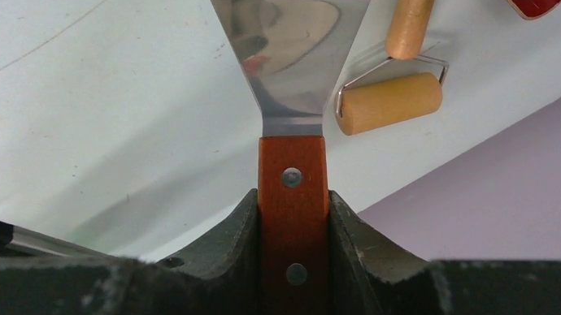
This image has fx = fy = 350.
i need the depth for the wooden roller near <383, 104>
roughly 30 centimetres
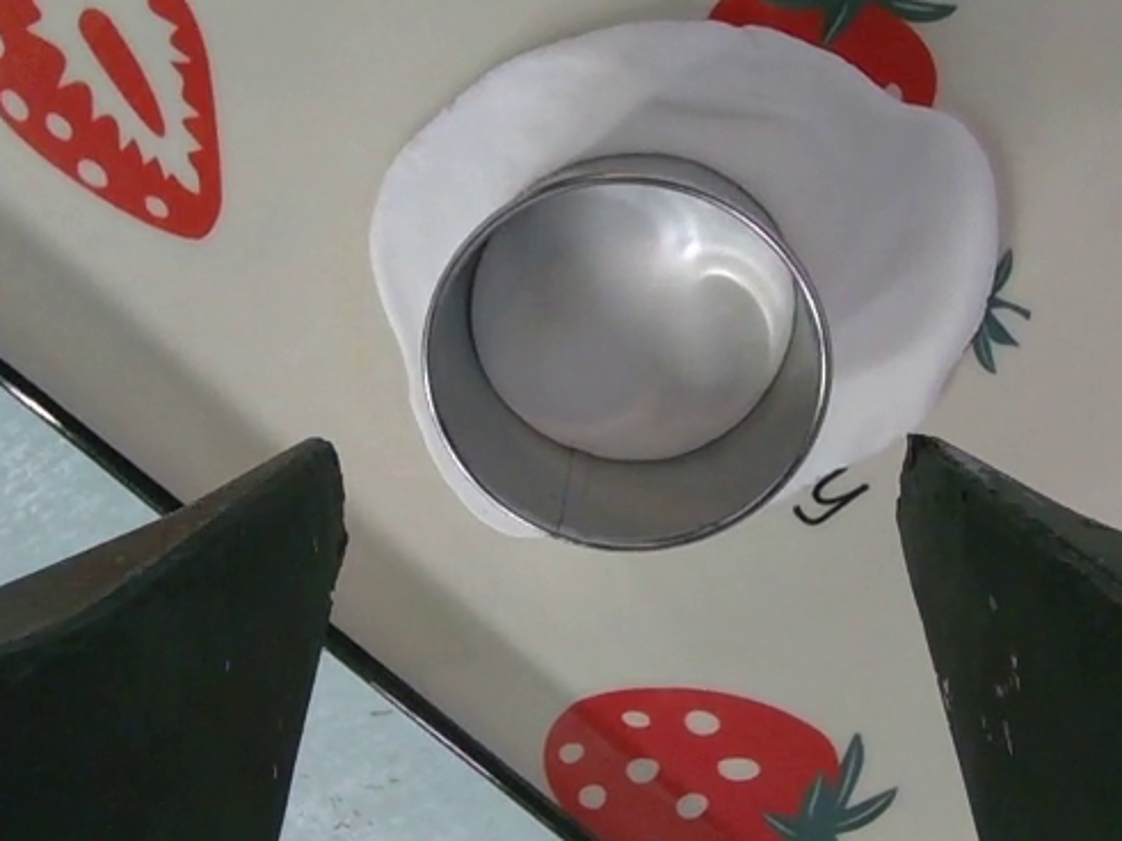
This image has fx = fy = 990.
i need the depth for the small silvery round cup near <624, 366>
roughly 21 centimetres
